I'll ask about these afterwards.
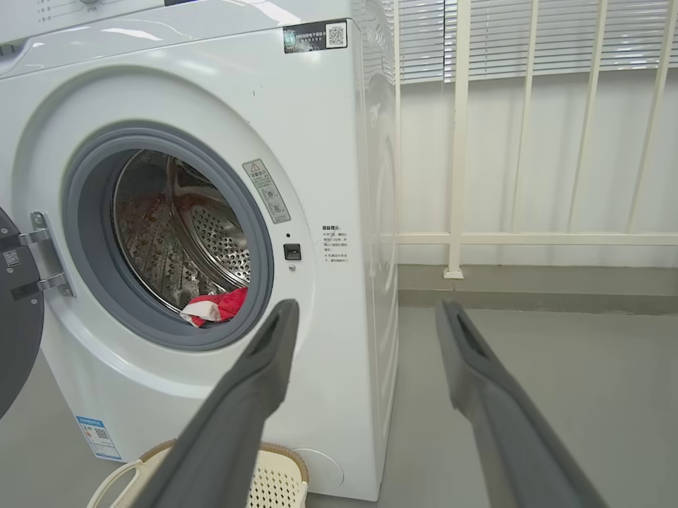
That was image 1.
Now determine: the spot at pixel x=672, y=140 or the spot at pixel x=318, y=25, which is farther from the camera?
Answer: The spot at pixel x=672, y=140.
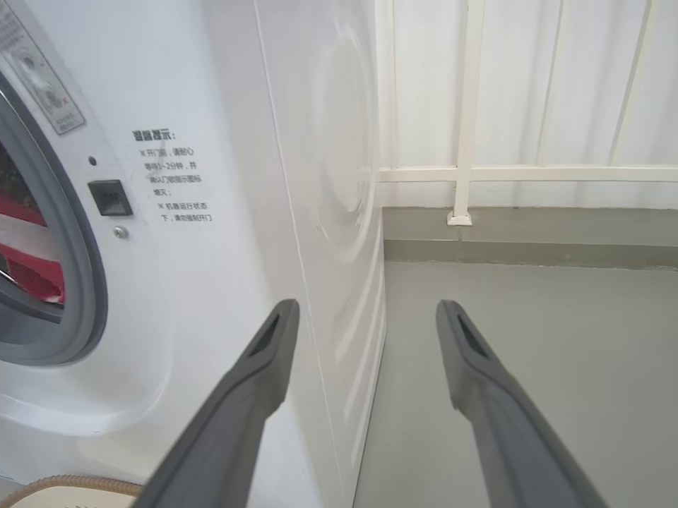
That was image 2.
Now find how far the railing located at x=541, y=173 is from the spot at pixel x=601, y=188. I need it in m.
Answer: Just about 0.262 m.
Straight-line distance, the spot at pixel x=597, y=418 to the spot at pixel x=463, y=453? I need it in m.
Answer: I'd say 0.249 m.
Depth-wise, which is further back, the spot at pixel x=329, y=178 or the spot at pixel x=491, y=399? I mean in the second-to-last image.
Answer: The spot at pixel x=329, y=178.
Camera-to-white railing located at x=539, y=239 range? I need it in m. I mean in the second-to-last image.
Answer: 1.276 m.
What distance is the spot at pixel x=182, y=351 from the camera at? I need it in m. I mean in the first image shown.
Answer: About 0.569 m from the camera.
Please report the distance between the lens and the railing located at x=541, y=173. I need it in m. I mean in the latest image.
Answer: Depth: 1.037 m.
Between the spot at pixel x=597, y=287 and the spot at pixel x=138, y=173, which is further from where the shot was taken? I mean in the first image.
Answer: The spot at pixel x=597, y=287 is deeper.
